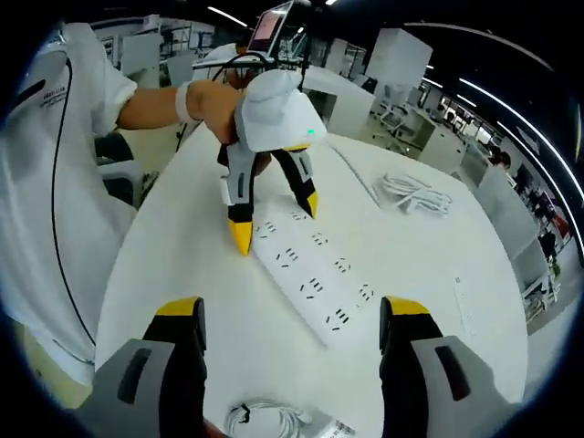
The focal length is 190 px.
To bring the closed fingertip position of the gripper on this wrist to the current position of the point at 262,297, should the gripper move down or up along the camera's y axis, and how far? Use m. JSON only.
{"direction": "down", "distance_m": 0.034}

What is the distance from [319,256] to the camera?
0.718 feet

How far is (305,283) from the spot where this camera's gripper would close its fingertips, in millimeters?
71

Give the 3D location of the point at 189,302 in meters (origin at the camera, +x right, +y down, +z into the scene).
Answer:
(-0.057, 0.047, 0.090)

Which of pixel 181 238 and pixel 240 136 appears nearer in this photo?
pixel 240 136

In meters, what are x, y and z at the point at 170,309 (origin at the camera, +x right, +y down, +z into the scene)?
(-0.065, 0.049, 0.080)

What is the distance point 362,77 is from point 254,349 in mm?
3076

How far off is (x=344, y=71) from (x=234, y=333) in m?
5.37

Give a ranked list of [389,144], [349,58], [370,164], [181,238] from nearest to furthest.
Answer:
[181,238] → [370,164] → [389,144] → [349,58]

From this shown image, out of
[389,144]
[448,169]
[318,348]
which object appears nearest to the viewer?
[318,348]

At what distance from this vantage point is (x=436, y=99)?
3.02 metres

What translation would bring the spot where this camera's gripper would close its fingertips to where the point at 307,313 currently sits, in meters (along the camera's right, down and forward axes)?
(0.006, 0.044, 0.056)

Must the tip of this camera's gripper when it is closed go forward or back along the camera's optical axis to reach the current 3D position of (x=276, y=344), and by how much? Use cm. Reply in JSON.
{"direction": "forward", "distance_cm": 4.3}

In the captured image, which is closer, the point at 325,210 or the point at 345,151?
the point at 325,210

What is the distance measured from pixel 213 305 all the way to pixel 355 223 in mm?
247

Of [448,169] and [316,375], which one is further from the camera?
[448,169]

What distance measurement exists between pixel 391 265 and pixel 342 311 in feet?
0.44

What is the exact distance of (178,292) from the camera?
0.18 m

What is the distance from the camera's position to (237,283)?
0.682ft

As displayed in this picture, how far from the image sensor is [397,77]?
268.0 centimetres

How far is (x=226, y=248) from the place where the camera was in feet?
0.77

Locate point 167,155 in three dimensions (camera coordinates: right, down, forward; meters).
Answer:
(-1.179, -0.598, 1.495)

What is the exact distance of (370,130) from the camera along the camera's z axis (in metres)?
2.66

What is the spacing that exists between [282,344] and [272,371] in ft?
0.11

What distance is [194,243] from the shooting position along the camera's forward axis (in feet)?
0.75

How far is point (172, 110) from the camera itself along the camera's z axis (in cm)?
20.8

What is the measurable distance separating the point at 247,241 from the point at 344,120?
2021 millimetres
